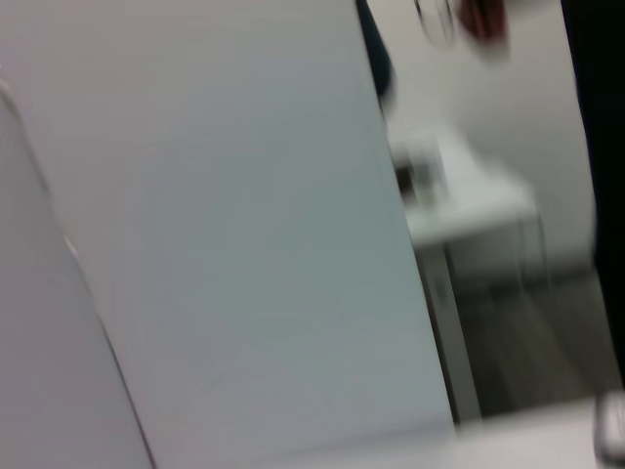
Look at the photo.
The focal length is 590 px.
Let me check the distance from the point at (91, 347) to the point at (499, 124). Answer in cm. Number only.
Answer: 145.3
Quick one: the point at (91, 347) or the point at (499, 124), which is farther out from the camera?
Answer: point at (499, 124)
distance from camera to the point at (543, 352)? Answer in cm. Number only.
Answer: 170.2
